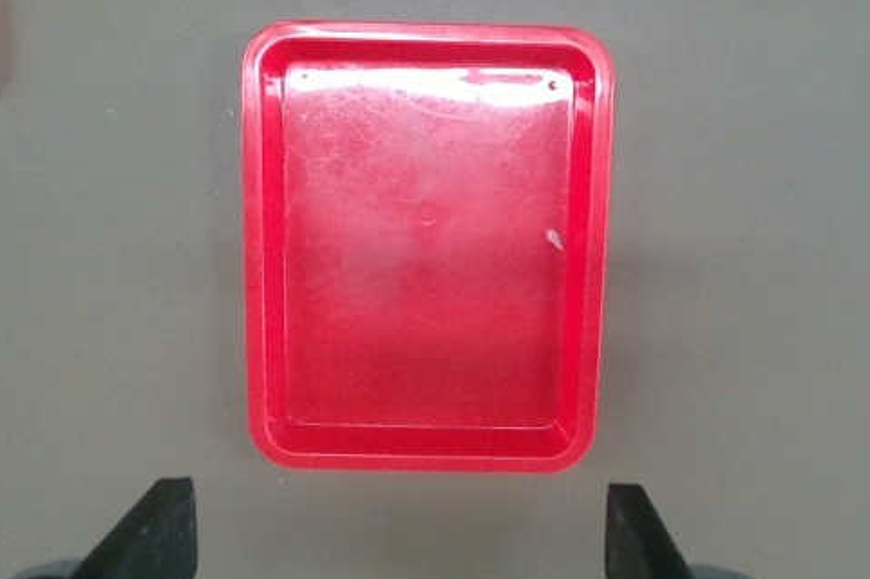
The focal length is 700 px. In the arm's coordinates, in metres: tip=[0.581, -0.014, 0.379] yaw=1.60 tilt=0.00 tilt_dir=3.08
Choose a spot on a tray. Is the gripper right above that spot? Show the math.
Tray: pixel (427, 245)
Where the gripper would land: (436, 266)
Gap right in the picture ≈ -0.007 m
Gap up in the picture ≈ 0.017 m
Picture right, in the arm's axes = (cos(yaw), sin(yaw)) = (cos(1.60), sin(1.60)) = (-0.029, 1.000)
Picture up, in the arm's axes = (-sin(yaw), cos(yaw)) = (-1.000, -0.029)
Move = gap right × picture right + gap up × picture up = -0.007 × (-0.029, 1.000) + 0.017 × (-1.000, -0.029) = (-0.017, -0.007) m
New position = tip + move = (0.581, -0.014) + (-0.017, -0.007) = (0.564, -0.021) m
Length of the move = √((-0.017)² + (-0.007)²) = 0.018 m
Lined up (within 0.02 m)? 0.018 < 0.02, so yes
